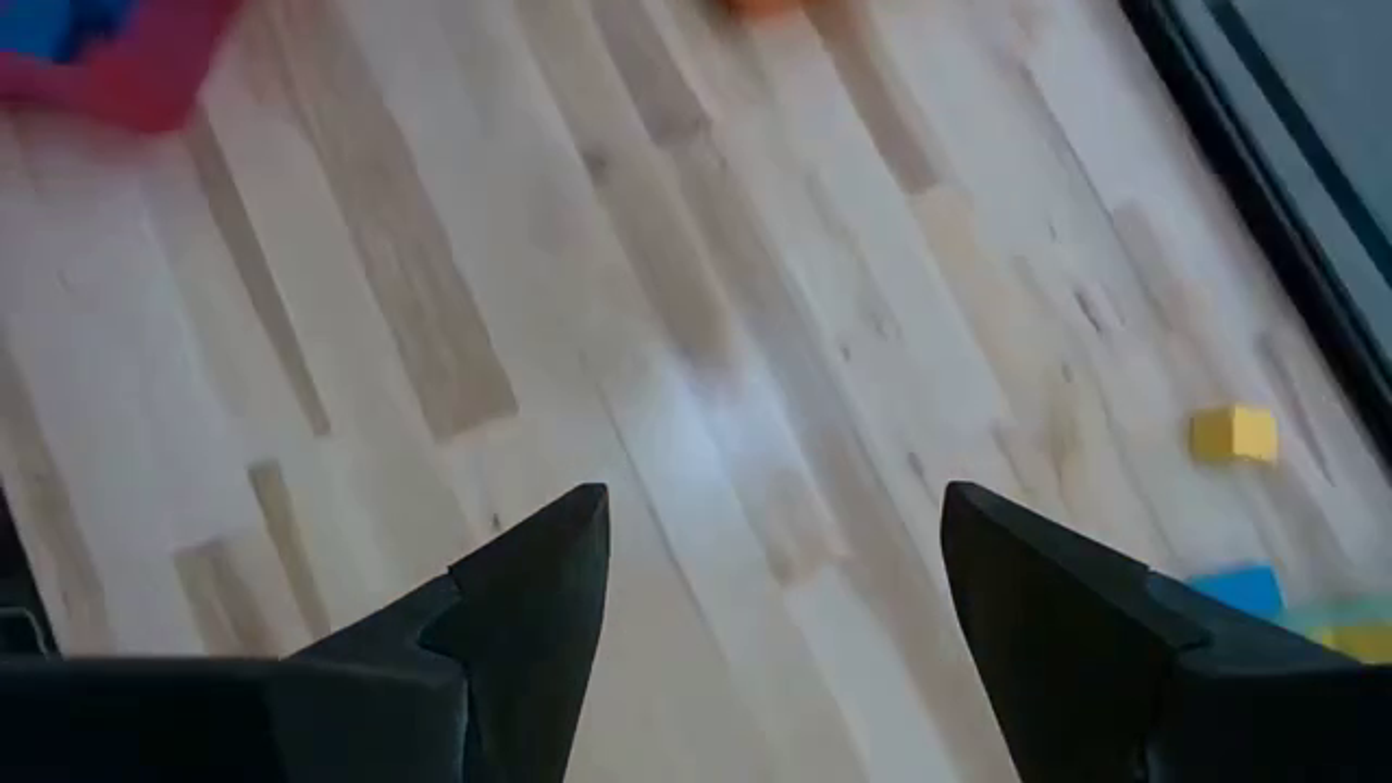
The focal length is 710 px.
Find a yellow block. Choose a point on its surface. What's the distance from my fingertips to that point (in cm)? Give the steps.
Where the fingertips would meet: pixel (774, 514), depth ≈ 10.9 cm
Yellow block: pixel (1229, 431), depth ≈ 40.9 cm
Forward = object depth - fingertip depth = 40.9 - 10.9 = 30.0 cm
Right of the fingertips ≈ 29.7 cm
Down from the fingertips ≈ 0.4 cm
Distance = sqrt(forward^2 + right^2 + down^2) = sqrt(30.0^2 + 29.7^2 + 0.4^2) = 42.2 cm
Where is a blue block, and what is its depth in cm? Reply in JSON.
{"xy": [1245, 586], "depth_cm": 40.6}
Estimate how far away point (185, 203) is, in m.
0.367
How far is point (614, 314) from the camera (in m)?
0.393
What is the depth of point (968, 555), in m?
0.094
